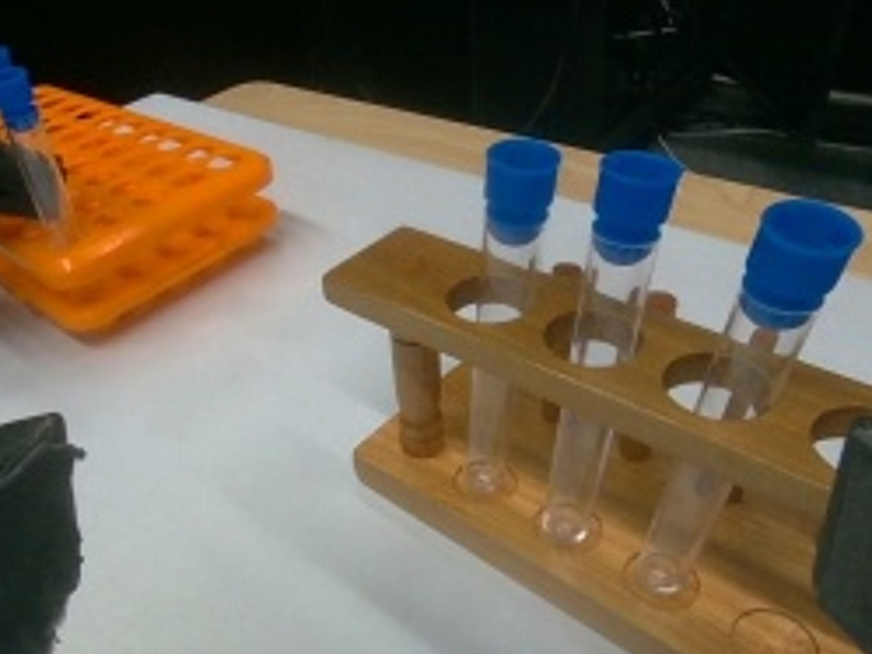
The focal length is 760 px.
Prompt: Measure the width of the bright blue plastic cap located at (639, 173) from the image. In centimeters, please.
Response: Just about 1.4 centimeters.

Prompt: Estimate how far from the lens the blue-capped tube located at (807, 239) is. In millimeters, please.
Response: 129 millimeters or so.

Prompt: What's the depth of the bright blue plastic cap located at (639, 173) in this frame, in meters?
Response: The camera is 0.152 meters from the bright blue plastic cap located at (639, 173).

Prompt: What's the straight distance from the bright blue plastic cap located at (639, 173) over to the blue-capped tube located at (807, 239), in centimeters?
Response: Approximately 3.6 centimeters.

